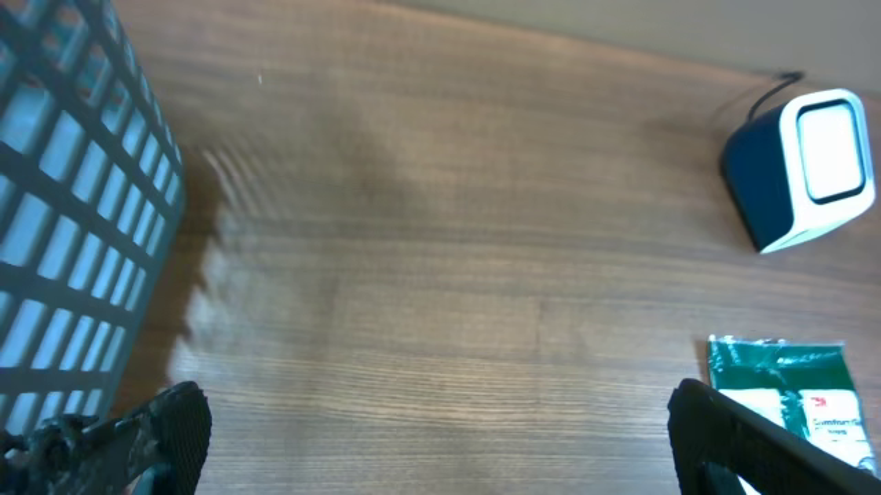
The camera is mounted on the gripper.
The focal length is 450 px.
Q1. Please say if the white cube barcode scanner at (796, 160) is on the left or right of the tool. Return JSON.
A1. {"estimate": "right"}

Q2. If we only count the gripper's forward direction, how far is the white cube barcode scanner at (796, 160) from the fingertips? (in cm) Return JSON.
A2. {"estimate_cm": 28.8}

